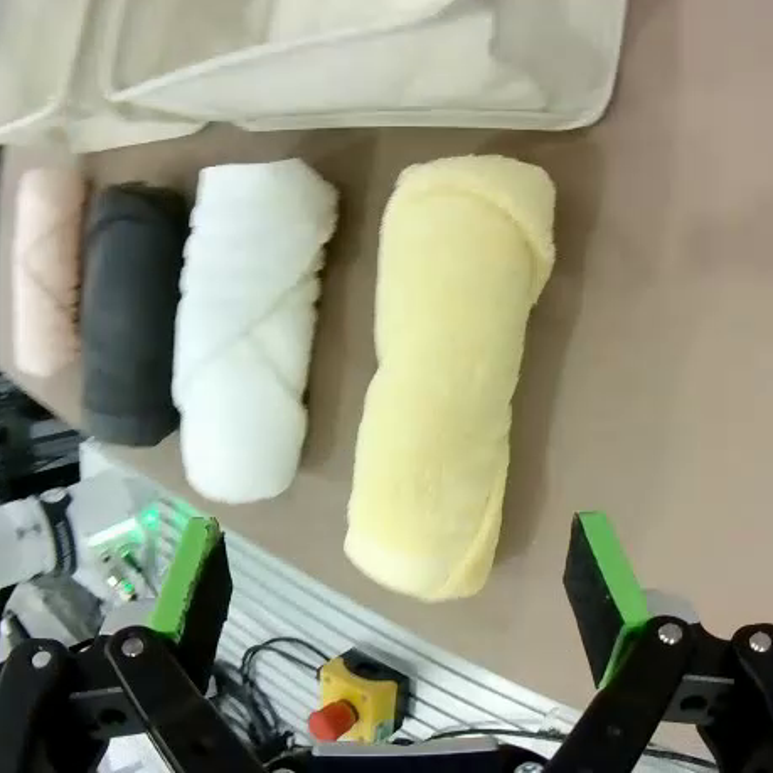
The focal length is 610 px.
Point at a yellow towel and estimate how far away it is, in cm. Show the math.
Location: (447, 378)
Endpoints: (377, 369), (517, 385)
Size in the image = sqrt((517 - 377)**2 + (385 - 369)**2) = 141 px
Actual size ~ 6.6 cm
Depth = focal length * actual size / size in the image = 610 * 6.6 / 141 = 28.6 cm
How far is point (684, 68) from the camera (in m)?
0.245
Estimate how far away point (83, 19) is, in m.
0.318
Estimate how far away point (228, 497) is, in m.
0.373
